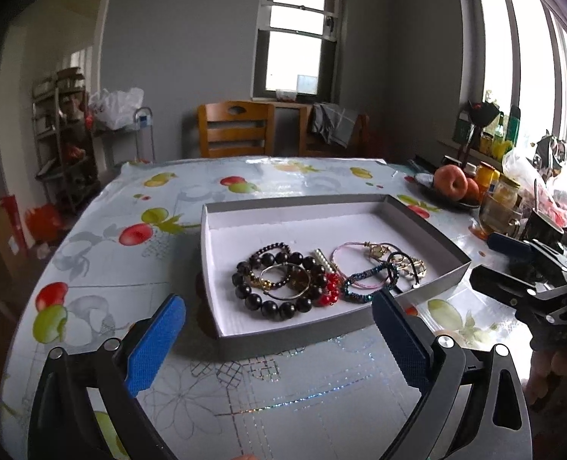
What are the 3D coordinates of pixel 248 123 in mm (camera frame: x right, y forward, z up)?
(-197, 1211, 601)

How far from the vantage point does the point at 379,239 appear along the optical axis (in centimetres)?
31.1

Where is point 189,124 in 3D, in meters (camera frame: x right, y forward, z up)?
(-0.521, 1.137, 0.591)

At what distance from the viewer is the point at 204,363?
0.483 feet

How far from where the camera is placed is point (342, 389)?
0.452 feet

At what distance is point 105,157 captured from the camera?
106.7 cm

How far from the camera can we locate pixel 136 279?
20.9 cm

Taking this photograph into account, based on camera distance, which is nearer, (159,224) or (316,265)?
(316,265)

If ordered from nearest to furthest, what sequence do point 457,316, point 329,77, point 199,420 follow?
point 199,420, point 457,316, point 329,77

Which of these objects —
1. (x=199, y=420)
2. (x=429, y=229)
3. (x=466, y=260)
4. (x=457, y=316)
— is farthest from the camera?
(x=429, y=229)

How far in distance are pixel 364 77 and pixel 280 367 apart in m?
1.60

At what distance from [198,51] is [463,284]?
143.9cm

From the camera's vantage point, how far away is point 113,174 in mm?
984

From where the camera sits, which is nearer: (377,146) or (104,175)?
(104,175)

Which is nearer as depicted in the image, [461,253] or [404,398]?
[404,398]

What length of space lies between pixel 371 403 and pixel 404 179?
60.6 cm

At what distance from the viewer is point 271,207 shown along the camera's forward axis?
1.027 ft

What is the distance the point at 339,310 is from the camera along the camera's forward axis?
0.661 feet

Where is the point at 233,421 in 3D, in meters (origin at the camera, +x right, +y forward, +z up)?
(-0.032, 0.112, -0.125)

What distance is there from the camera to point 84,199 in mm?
1752

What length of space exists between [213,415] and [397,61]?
5.733 ft

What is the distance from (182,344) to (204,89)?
51.28 inches

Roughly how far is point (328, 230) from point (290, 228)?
0.05 metres
